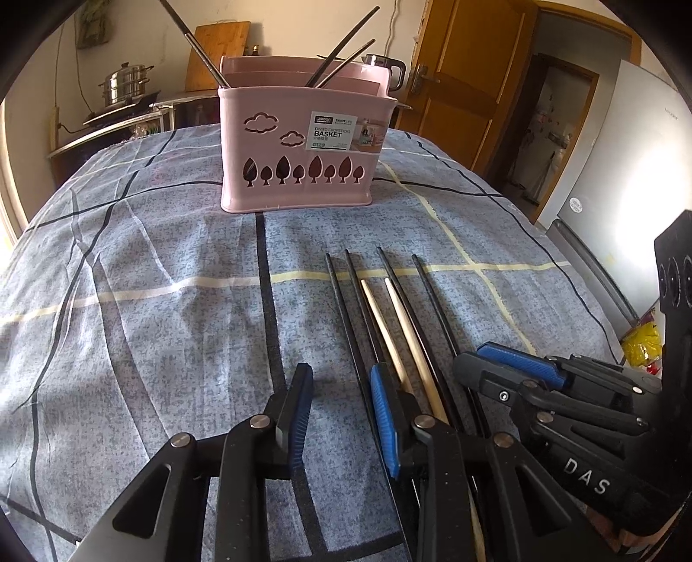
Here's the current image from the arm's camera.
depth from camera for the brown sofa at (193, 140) This photo doesn't show any brown sofa.
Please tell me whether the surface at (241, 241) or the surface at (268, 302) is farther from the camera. It would be the surface at (241, 241).
